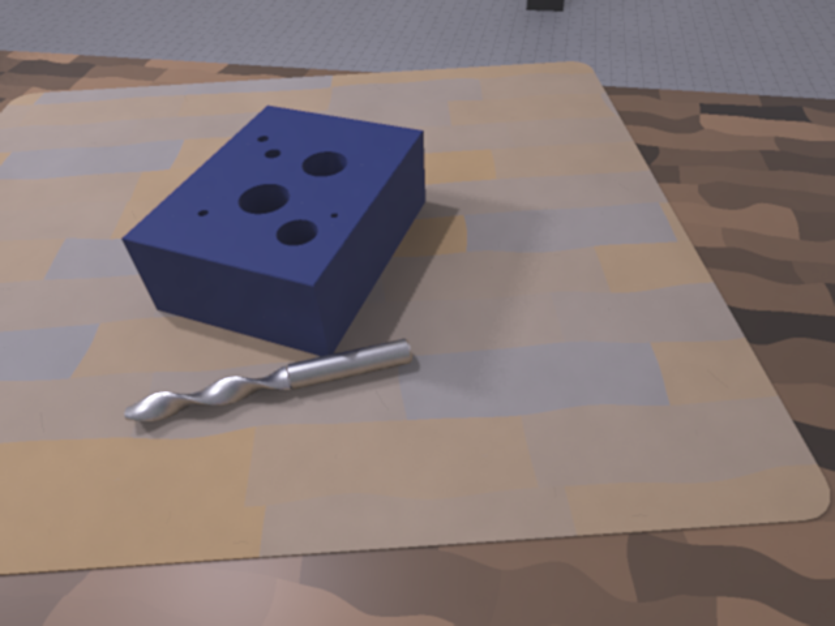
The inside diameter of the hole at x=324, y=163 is 2.5 centimeters.
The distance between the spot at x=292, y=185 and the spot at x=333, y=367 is 10.0 centimeters.
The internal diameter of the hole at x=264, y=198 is 2.6 centimeters.
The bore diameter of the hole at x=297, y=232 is 2.0 centimeters.
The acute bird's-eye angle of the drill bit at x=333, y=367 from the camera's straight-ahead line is 78 degrees.
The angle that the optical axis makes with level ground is 46 degrees.
